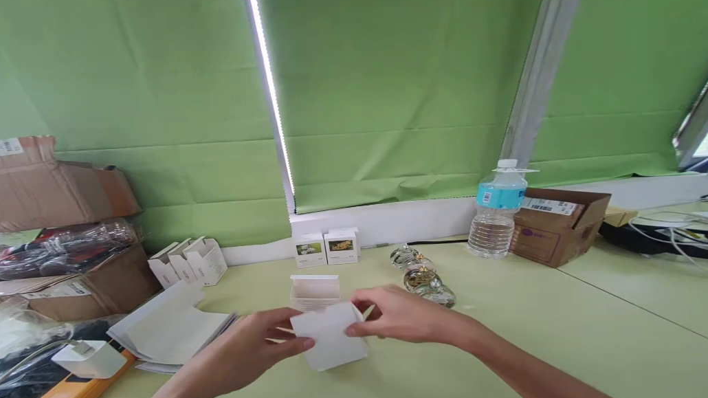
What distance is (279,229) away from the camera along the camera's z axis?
54.9cm

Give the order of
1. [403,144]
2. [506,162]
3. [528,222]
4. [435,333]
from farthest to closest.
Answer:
1. [403,144]
2. [528,222]
3. [506,162]
4. [435,333]

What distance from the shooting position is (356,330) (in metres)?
0.253

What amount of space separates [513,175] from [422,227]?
277 millimetres

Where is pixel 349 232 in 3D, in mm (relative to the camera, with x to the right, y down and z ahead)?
(-15, 117, 553)

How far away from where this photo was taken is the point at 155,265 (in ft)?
1.396

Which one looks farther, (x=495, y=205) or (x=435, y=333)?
(x=495, y=205)

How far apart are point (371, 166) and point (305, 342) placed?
565 millimetres

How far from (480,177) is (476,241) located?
324 millimetres

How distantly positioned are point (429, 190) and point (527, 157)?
0.318 meters

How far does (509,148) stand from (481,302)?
1.954ft

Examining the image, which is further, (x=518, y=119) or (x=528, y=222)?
(x=518, y=119)

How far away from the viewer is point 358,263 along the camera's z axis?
1.878 feet

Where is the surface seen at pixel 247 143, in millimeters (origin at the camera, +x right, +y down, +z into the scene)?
(-250, -171, 485)

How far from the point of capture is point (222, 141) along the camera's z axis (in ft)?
1.565

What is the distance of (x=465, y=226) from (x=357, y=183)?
14.95 inches

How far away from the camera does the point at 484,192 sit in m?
0.516

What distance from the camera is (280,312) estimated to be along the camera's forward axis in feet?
0.812

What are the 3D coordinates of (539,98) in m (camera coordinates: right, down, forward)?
(0.497, -0.357, 0.647)

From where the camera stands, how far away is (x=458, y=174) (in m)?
0.759

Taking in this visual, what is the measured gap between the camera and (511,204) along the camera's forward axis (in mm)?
505

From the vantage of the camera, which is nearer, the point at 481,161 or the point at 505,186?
the point at 505,186

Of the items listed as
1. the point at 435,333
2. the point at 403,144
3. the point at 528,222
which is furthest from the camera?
the point at 403,144
